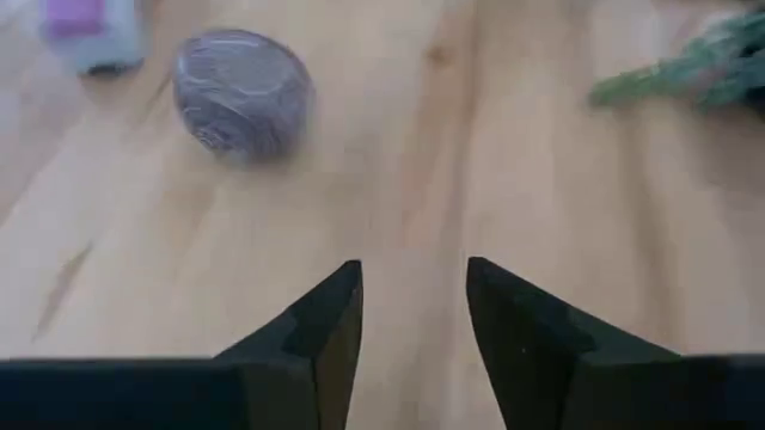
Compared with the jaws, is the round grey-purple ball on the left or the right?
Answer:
Left.
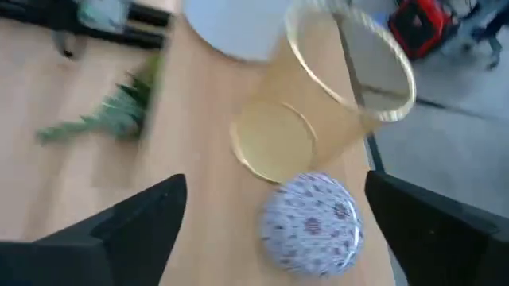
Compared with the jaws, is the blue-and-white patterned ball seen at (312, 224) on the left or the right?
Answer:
Right.
